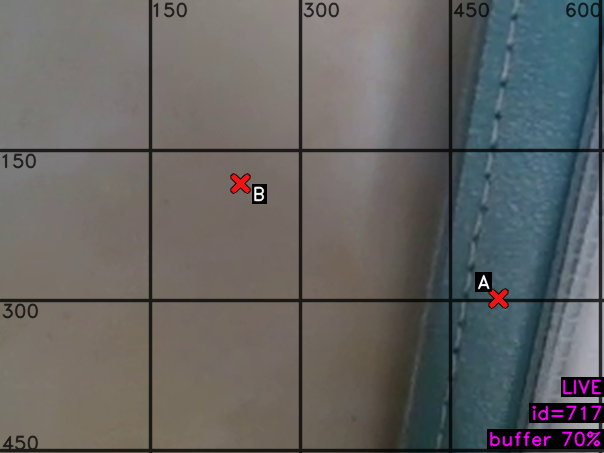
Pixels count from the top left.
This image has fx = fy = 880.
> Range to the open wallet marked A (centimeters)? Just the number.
8.5
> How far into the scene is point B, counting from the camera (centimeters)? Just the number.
8.2
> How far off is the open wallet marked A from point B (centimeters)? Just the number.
2.7
